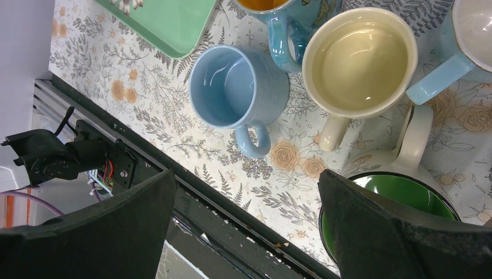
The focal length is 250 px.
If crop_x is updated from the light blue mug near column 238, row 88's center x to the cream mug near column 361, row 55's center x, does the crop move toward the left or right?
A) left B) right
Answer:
B) right
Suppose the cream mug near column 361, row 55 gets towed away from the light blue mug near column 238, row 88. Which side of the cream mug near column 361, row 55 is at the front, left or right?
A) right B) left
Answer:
A) right
